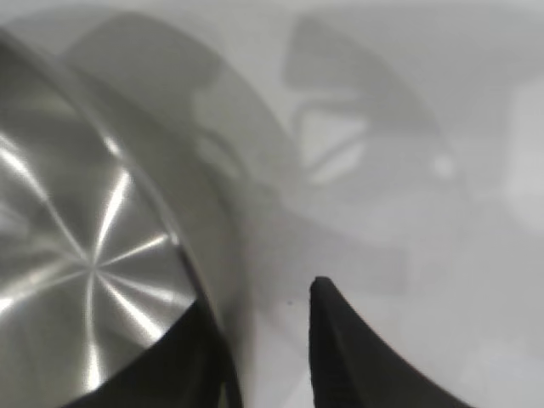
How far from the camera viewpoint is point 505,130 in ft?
0.575

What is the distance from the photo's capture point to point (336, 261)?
0.690 ft

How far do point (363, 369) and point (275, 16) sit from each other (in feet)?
0.539

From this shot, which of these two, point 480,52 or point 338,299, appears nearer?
point 338,299

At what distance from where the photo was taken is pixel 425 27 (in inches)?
7.01

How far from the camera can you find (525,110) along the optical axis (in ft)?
0.563

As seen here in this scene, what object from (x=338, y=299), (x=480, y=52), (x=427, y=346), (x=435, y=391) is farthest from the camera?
(x=427, y=346)

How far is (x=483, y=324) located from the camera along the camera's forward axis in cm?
19.3

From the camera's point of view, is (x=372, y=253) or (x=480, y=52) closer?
(x=480, y=52)

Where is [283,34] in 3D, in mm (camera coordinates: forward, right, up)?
(198, 4, 73)

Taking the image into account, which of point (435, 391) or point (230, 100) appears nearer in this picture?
point (435, 391)

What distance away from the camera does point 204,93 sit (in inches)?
8.54

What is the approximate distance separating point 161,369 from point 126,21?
0.196 meters

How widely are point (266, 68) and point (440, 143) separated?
0.085 meters

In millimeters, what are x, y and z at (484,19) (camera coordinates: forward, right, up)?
(171, 81, 68)

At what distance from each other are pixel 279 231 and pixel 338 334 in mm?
128

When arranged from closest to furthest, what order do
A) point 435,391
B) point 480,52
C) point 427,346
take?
1. point 435,391
2. point 480,52
3. point 427,346

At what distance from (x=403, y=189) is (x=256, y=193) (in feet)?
0.231

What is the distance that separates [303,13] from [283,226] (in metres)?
0.099

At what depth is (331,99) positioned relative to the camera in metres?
0.196

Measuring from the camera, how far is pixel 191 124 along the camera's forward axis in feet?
0.730

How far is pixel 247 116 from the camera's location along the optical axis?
21.2cm

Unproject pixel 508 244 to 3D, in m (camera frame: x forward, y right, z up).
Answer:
(0.183, 0.097, -0.021)
